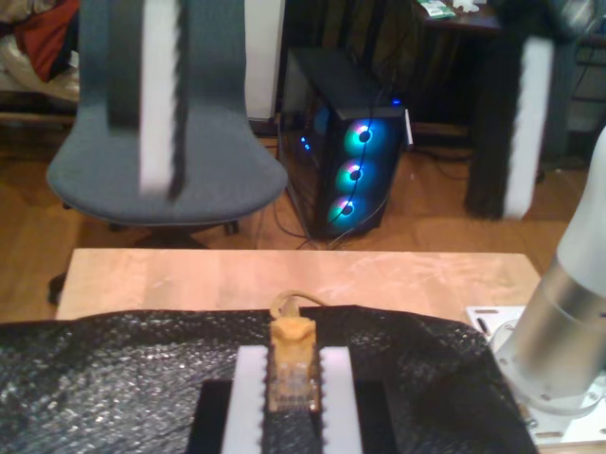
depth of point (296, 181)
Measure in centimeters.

223.0 centimeters

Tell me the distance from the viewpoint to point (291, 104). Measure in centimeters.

225.2 centimeters

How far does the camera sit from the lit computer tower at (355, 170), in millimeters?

1944 millimeters

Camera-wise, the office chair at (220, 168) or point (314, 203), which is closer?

The office chair at (220, 168)

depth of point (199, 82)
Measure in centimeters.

156.6 centimeters

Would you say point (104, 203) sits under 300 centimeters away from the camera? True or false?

True

